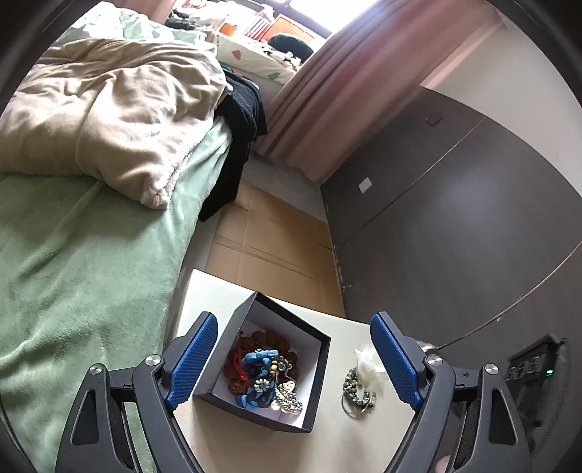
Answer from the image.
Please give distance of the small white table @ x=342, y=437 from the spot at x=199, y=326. ~10.7 in
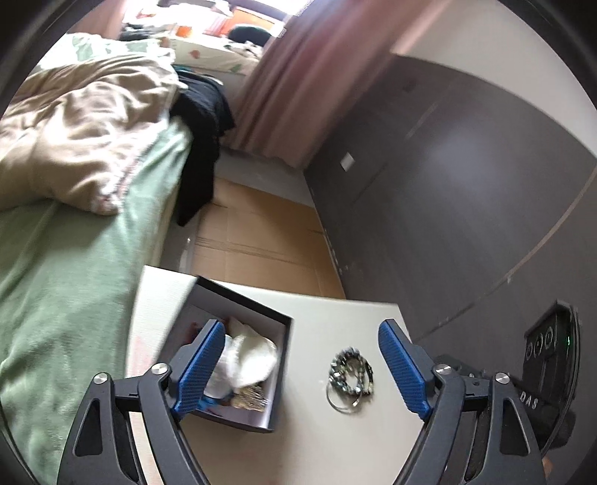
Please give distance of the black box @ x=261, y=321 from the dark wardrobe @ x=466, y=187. ~31.2 in
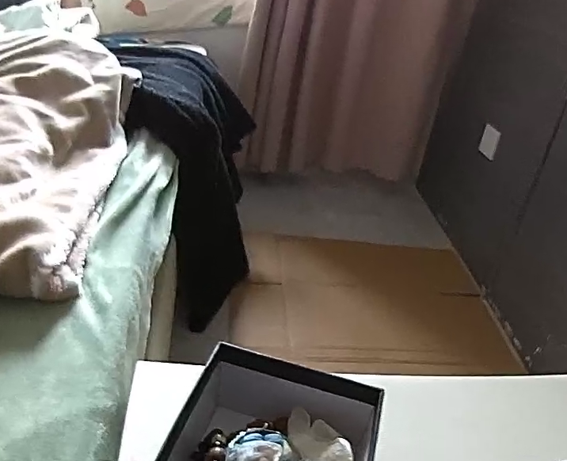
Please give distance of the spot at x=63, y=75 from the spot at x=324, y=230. ~37.4 in
